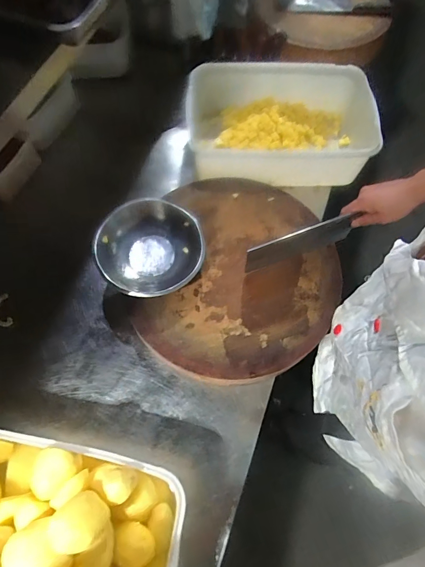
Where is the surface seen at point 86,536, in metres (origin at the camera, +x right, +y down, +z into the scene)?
(-0.159, 0.319, 0.458)

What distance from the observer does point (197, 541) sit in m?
0.62

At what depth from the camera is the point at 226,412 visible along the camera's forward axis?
0.70 meters

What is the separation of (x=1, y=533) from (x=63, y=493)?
0.11 meters

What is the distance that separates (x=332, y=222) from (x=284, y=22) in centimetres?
72.1

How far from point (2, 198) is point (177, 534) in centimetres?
85.8

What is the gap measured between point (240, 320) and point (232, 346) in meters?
0.05

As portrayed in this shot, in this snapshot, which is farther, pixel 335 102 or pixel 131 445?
pixel 335 102

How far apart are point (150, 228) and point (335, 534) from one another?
1.33 metres

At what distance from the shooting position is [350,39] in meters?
1.03

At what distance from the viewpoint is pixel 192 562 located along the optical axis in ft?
1.98

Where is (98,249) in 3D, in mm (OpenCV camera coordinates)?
(-224, -66, 716)

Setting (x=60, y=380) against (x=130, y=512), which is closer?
(x=130, y=512)

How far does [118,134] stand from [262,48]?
0.52m

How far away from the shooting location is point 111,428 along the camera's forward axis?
68.3cm

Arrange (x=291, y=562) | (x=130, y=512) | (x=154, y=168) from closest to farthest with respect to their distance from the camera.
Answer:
(x=130, y=512)
(x=154, y=168)
(x=291, y=562)

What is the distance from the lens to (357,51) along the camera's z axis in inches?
41.37

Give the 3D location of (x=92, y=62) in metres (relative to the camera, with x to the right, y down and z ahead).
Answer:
(-0.347, -0.643, 1.054)

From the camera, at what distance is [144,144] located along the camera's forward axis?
4.232 ft

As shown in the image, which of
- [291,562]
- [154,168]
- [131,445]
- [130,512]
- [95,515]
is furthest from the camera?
[291,562]

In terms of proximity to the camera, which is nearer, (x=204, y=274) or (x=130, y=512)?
(x=130, y=512)

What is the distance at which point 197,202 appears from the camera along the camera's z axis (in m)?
0.79

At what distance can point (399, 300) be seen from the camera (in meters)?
0.30
